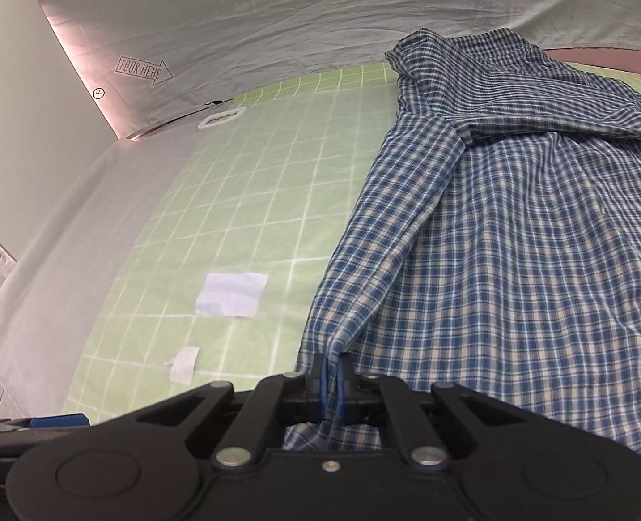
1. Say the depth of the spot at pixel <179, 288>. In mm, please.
272 mm
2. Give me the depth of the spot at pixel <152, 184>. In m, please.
0.442 m
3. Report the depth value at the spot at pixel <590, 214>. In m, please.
0.175 m
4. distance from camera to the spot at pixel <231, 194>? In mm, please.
345 mm
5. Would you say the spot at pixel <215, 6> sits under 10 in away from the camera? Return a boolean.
False
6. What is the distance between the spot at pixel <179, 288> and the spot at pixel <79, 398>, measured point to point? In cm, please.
14.5 cm
